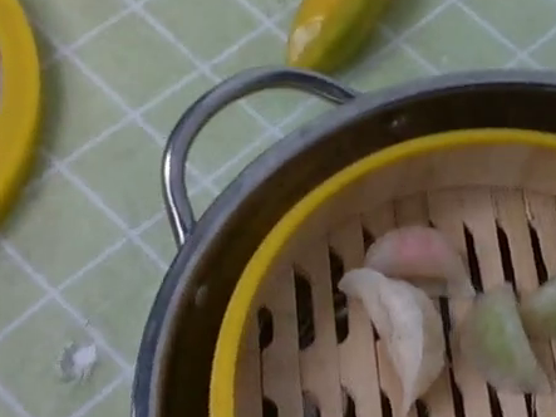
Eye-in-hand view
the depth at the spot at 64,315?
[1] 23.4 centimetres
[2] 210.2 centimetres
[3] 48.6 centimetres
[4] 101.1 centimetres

3

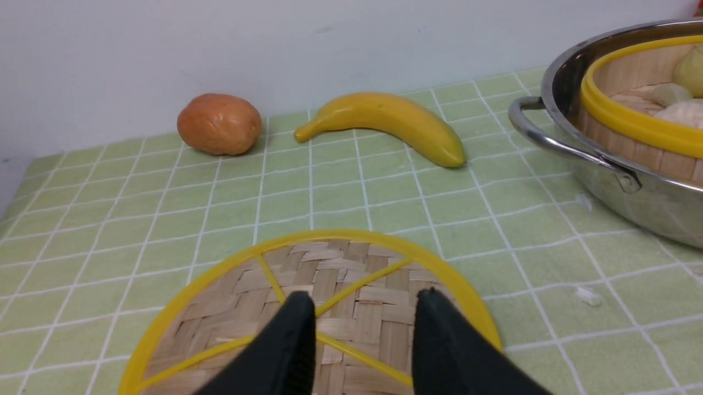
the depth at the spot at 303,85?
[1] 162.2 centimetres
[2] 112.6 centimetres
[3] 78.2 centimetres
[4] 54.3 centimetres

4

